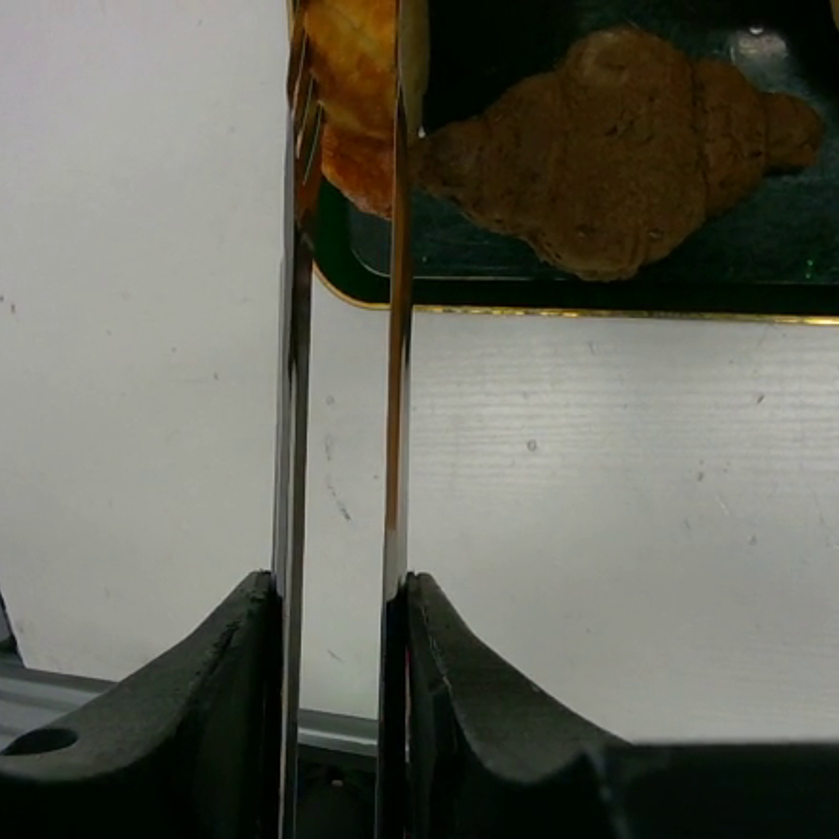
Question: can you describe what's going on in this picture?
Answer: a gripper with two long, thin metal jaws is reaching over a white table towards a dark green tray with a gold edge. a brown croissant-shaped pastry sits on the tray, and a golden-orange piece of food shows between the tips of the jaws.

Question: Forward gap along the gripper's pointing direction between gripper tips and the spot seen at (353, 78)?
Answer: 8.6 centimeters.

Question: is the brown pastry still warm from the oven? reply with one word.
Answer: unknown

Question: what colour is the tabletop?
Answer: the tabletop is white.

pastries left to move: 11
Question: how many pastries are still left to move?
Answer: there are 11 pastries left to move.

